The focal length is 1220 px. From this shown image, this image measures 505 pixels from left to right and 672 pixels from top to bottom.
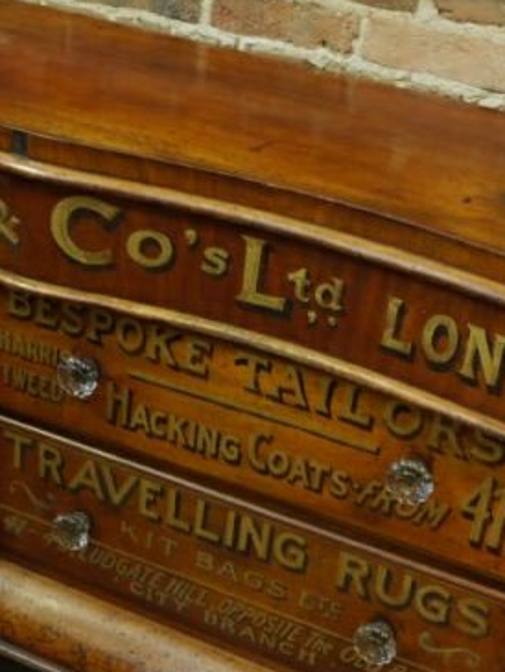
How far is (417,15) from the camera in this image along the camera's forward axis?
193cm

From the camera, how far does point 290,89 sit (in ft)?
6.17

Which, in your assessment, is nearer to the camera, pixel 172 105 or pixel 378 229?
pixel 378 229

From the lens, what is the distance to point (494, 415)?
142 centimetres

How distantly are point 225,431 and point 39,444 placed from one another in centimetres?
31

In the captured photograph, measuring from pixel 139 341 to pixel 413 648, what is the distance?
546mm

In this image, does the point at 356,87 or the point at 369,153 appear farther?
the point at 356,87

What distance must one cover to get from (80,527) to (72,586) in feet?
0.38

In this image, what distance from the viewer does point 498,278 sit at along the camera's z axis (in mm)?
1366

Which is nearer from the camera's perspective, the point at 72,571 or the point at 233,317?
the point at 233,317

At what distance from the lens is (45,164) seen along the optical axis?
5.05ft

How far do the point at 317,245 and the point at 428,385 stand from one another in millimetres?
209

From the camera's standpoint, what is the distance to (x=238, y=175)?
57.6 inches

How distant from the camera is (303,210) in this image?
1.44m

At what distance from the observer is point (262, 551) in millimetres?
1660

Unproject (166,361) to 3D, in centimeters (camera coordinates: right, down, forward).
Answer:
(-11, 3, 161)

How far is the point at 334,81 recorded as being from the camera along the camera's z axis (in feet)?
6.41

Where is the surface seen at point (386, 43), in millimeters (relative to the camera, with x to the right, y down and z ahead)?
(209, -461, 1963)

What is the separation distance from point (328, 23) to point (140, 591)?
95cm

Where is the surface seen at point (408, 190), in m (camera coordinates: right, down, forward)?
(0.19, -0.18, 1.52)

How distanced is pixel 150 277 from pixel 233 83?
1.49 feet
